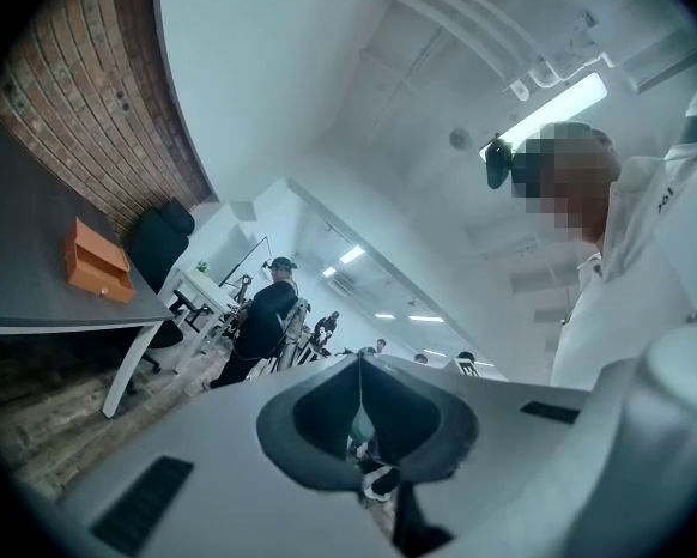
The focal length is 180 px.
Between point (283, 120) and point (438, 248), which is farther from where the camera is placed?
point (438, 248)

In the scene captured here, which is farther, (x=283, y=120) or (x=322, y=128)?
(x=322, y=128)

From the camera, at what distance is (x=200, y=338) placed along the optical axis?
1250 mm

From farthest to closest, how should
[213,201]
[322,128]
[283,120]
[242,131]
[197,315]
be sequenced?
[197,315], [322,128], [213,201], [283,120], [242,131]

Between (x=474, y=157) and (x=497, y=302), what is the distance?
2.388m

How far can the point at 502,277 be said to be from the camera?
103.93 inches

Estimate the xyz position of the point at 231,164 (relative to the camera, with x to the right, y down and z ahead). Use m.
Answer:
(-0.899, -0.855, 1.090)

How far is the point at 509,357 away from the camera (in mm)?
2585

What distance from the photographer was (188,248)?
1224 mm

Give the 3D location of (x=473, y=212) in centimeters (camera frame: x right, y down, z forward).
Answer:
(164.3, -85.7, 198.3)

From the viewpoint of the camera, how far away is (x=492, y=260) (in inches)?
96.19

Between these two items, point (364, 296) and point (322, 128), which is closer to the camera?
point (322, 128)

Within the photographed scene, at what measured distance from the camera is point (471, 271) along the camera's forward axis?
2.379 meters

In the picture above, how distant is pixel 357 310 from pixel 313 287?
1.434 m

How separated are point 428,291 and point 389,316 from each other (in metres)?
3.272

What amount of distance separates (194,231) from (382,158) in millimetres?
2247

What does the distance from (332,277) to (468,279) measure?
11.961 feet

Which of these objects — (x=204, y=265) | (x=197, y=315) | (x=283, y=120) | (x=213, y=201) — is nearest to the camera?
(x=283, y=120)

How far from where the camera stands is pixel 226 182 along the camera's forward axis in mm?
1192

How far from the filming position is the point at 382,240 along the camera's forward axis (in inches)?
76.19

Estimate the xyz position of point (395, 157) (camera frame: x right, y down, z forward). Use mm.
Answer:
(580, -1501, 1912)

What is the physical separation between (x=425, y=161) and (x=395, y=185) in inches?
18.67

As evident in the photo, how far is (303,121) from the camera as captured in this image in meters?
1.329
